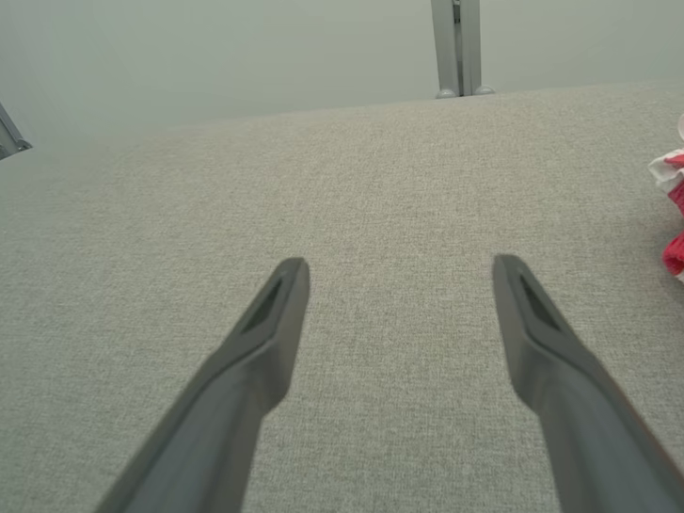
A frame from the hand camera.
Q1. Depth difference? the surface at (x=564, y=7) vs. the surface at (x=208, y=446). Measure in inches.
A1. 25

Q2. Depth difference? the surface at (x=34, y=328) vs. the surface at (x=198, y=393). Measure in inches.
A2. 10

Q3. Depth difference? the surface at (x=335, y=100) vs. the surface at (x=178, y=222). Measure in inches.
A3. 21

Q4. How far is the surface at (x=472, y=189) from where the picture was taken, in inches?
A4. 13

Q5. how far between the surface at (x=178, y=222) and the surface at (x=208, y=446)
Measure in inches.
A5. 13

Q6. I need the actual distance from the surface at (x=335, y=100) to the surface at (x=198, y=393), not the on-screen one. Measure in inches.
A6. 35

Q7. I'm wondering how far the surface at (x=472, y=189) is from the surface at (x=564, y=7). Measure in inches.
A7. 23

